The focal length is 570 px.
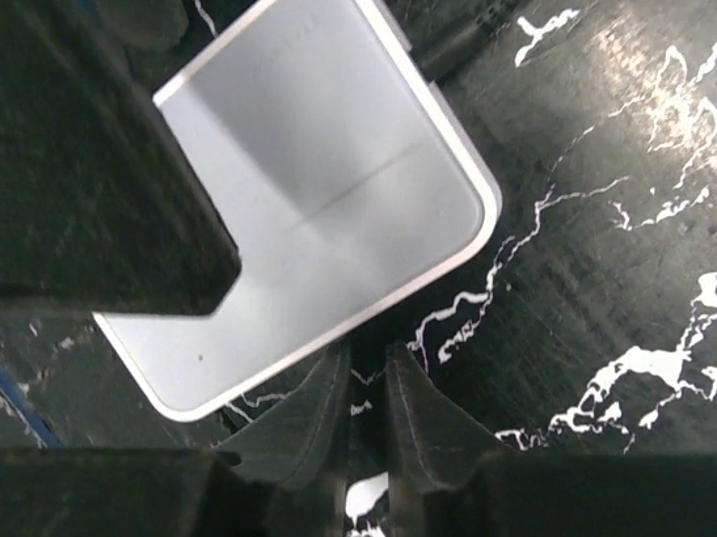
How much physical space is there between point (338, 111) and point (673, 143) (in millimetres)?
73

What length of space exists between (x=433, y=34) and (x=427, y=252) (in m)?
0.052

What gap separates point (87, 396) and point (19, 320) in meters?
0.035

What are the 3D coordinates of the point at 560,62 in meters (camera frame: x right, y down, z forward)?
(0.045, -0.046, 0.125)

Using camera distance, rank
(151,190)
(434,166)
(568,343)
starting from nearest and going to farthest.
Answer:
(151,190) → (434,166) → (568,343)

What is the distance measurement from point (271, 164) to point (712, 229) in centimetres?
9.8

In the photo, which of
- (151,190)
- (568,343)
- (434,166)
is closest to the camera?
(151,190)

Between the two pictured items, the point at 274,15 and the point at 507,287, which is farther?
the point at 507,287

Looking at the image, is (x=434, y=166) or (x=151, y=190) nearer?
(x=151, y=190)

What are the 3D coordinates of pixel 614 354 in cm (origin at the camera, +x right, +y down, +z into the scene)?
(6.2, 2.1, 13.5)

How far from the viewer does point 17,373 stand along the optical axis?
196 millimetres

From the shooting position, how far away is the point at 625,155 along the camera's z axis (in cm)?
12.5

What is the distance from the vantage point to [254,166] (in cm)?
12.7

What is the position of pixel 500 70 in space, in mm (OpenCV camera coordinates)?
(32, -45, 130)

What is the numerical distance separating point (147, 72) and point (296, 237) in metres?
0.069

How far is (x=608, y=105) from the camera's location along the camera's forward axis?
124 millimetres

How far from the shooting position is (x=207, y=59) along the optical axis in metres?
0.125

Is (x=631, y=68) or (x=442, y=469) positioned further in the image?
(x=631, y=68)

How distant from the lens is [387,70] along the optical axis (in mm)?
114

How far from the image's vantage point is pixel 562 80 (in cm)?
12.6

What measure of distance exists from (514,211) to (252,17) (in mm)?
73

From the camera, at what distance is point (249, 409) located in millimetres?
170

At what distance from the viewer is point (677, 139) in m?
0.122
